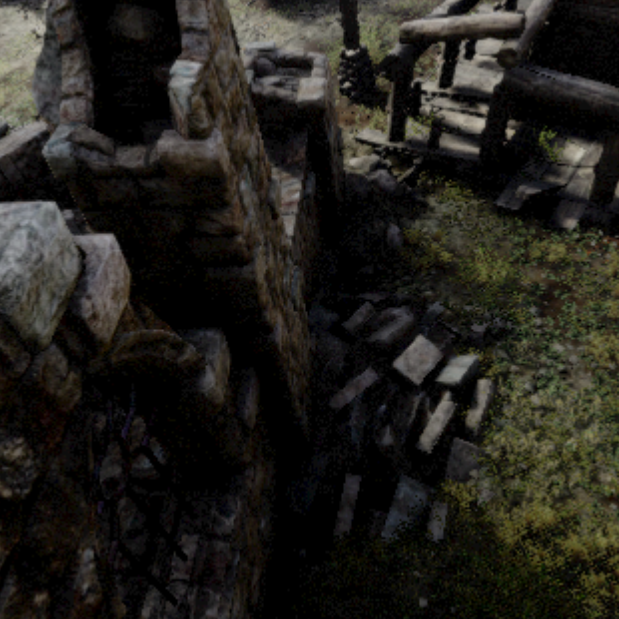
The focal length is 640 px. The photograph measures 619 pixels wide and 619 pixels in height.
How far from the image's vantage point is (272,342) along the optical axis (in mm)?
6405

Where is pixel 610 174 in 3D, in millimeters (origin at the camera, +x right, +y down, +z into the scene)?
(5457, -2459, 11041)

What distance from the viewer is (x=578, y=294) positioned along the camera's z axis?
402 inches

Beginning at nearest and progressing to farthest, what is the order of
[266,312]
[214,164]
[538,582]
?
[214,164] < [266,312] < [538,582]

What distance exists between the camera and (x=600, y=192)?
11.5m

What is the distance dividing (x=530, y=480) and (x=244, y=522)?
359 cm

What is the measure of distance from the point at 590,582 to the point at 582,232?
6486mm

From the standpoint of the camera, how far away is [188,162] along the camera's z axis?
476 cm

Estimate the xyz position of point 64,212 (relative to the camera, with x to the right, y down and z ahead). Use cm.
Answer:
(-411, -170, 1108)

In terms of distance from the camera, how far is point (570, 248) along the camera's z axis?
1108cm

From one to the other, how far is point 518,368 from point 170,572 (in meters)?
5.57

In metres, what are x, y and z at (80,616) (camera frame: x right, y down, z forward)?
(-1.16, 1.56, 3.53)

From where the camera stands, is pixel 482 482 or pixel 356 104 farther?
pixel 356 104

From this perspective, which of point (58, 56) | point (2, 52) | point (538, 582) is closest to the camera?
point (58, 56)

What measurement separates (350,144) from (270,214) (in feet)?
29.4

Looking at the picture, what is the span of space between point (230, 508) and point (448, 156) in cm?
928

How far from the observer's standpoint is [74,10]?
4.83m

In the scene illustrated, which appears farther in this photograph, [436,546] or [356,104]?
[356,104]

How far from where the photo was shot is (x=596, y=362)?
9.06 m

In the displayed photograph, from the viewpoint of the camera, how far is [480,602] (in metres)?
6.83

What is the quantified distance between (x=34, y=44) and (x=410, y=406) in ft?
62.1

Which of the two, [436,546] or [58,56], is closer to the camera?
[58,56]

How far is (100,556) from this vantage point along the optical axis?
3862 mm
